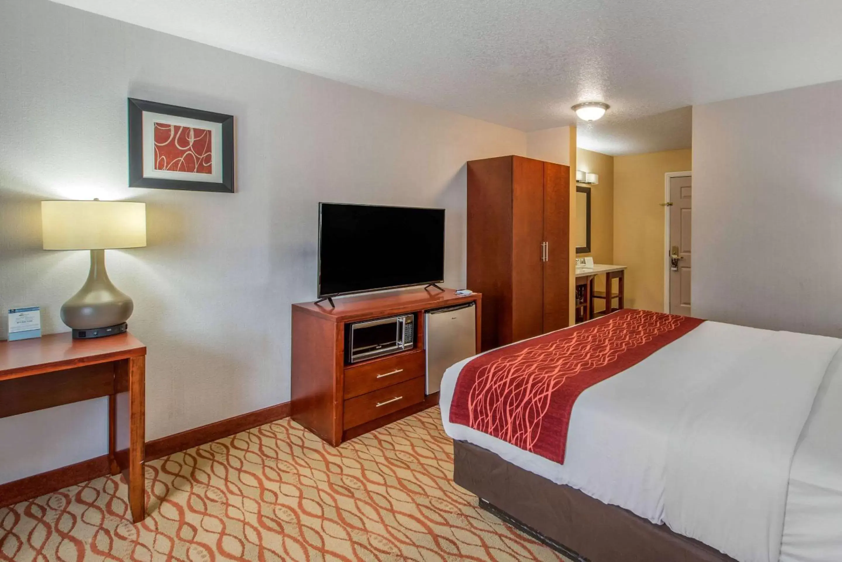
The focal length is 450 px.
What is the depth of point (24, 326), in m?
2.18
